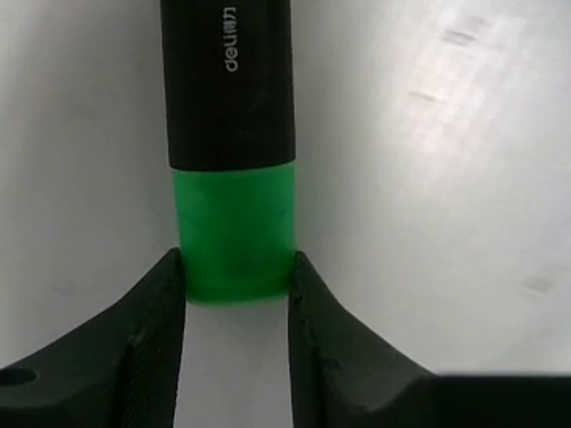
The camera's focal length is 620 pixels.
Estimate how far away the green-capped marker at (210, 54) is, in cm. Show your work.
Actual span ≈ 2.5 cm
Edge pixels: (165, 57), (290, 50)
Span in the image = √((290 − 165)² + (57 − 50)²) = 125 px
Distance = focal length × actual span ÷ span in the image = 620 × 2.5 ÷ 125 = 12.4 cm
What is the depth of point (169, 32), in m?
0.122
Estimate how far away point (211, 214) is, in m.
0.130
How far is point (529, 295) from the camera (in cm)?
14.7
